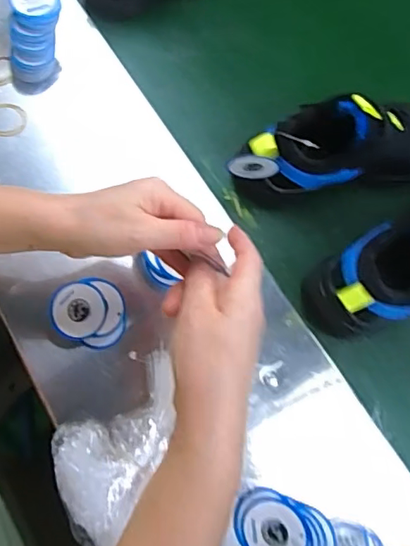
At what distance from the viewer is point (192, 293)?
0.368 m

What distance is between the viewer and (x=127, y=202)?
35.3 cm

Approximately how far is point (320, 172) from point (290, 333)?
0.153 meters

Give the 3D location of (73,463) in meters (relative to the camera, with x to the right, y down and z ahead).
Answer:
(-0.104, 0.138, 0.415)

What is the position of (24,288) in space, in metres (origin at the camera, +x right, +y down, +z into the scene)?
(-0.200, 0.016, 0.551)

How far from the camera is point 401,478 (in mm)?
645

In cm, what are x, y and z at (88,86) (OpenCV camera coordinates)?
(-17.2, -27.6, 70.5)

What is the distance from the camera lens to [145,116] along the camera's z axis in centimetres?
73.0

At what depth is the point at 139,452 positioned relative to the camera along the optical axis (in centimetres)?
43.8

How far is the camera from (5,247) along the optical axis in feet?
1.224

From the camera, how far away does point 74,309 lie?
1.494 ft

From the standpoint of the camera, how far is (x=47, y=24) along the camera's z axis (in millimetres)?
465

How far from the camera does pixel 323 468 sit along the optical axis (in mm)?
665
